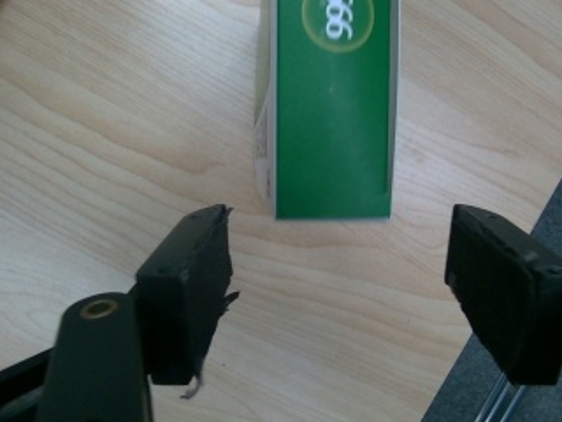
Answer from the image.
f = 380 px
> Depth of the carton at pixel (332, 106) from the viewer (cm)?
8.6 centimeters
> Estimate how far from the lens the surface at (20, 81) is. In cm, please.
21.4 centimeters
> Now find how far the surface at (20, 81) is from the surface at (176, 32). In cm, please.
8.7 centimeters
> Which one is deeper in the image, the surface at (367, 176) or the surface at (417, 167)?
The surface at (417, 167)
